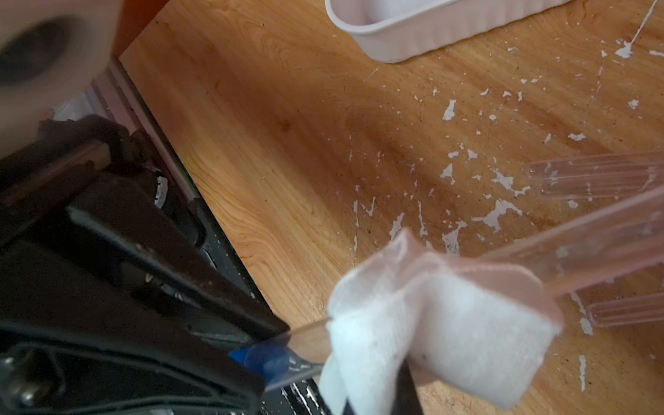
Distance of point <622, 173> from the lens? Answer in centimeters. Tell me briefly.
Somewhere near 21.7 cm.
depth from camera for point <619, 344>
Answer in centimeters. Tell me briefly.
It's roughly 20.1 cm from the lens.
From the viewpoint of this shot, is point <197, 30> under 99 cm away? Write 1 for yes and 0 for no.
1
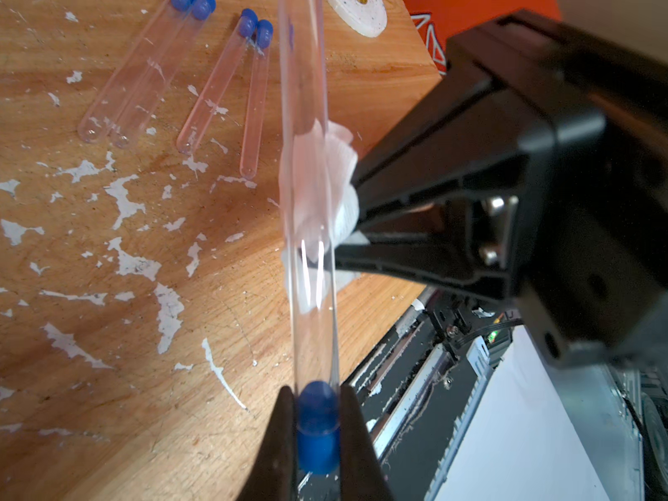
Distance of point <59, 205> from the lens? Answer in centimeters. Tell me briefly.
Somewhere near 15.1 cm.
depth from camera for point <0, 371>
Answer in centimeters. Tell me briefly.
It's roughly 12.5 cm from the lens.
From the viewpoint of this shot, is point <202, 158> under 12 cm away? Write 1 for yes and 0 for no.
0
